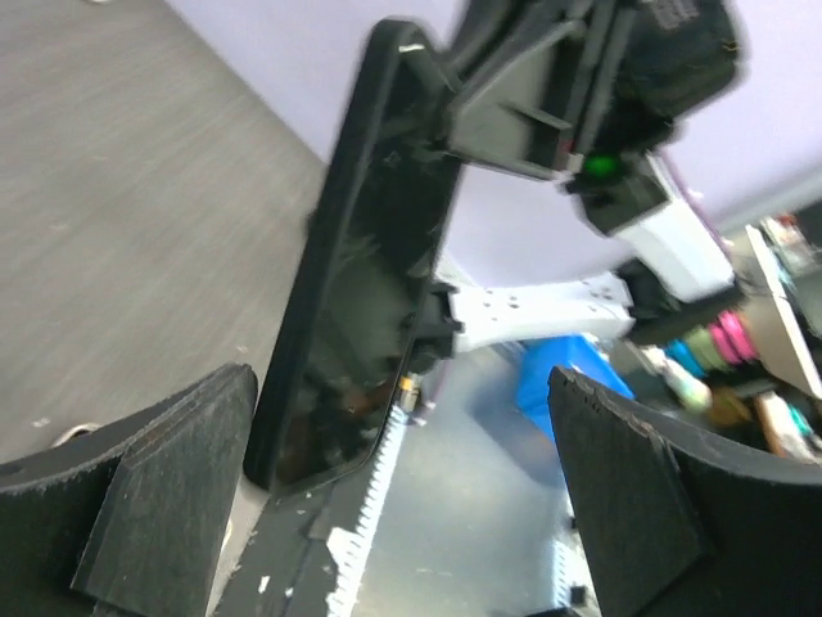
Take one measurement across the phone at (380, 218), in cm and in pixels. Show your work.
Physical span ≈ 14.2 cm
Edge pixels: (299, 493), (432, 45)
Span in pixels = √((432 - 299)² + (493 - 45)²) = 467 px
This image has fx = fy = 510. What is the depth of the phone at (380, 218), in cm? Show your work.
Depth = focal length × physical span / span in pixels = 510 × 14.2 / 467 = 15.5 cm
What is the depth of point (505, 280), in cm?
89.7
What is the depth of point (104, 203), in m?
0.474
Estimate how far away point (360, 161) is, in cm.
14.0
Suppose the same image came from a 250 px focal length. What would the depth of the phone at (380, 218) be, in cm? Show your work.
Depth = focal length × physical span / span in pixels = 250 × 14.2 / 467 = 7.6 cm
